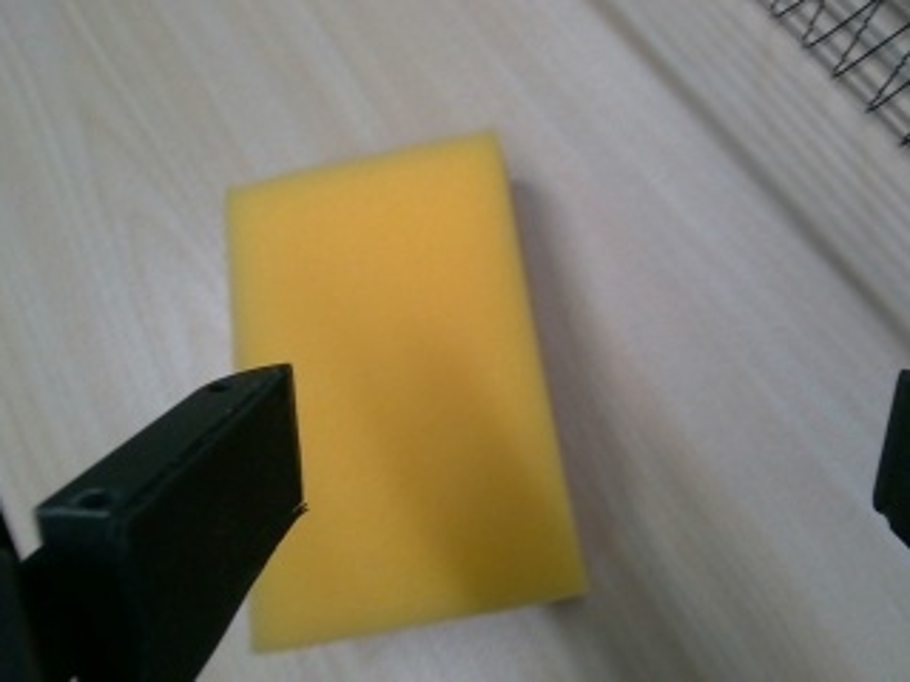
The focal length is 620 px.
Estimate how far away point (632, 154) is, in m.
0.173
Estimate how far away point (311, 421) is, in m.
0.139
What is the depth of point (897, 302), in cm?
15.7
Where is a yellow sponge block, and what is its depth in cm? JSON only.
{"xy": [382, 302], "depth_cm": 14.3}
